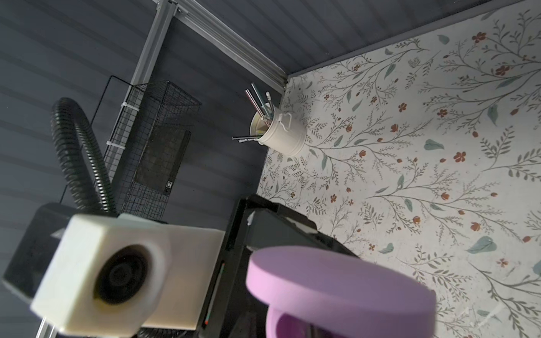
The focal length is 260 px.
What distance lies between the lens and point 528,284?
0.28 m

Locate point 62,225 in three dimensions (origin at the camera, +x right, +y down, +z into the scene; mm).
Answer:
(-69, 18, 89)

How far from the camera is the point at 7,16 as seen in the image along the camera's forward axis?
501 millimetres

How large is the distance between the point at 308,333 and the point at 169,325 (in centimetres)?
7.9

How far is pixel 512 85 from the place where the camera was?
0.36m

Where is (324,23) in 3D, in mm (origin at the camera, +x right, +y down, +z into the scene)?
(127, -314, 608)

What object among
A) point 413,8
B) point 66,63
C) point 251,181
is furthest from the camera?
point 251,181

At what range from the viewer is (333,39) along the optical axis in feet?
2.12

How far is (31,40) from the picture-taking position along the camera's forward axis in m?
0.52

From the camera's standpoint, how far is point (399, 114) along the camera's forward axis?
0.48 metres

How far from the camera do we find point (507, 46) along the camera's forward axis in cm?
37.8

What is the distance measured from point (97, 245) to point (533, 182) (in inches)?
17.55

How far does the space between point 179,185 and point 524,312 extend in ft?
2.26

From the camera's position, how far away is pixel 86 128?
0.14 m

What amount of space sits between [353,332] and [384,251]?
1.363ft

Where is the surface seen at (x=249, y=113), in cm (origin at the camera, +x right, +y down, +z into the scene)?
(-6.3, -15.8, 80.7)

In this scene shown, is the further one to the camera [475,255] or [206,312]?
[475,255]

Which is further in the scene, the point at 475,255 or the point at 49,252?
the point at 475,255

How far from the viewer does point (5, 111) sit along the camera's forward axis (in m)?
0.50

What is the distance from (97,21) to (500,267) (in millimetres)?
817

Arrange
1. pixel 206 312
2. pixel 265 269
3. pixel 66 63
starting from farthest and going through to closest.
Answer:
pixel 66 63 → pixel 206 312 → pixel 265 269

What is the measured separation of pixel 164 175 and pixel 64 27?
13.19 inches

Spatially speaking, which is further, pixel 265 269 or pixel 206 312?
pixel 206 312
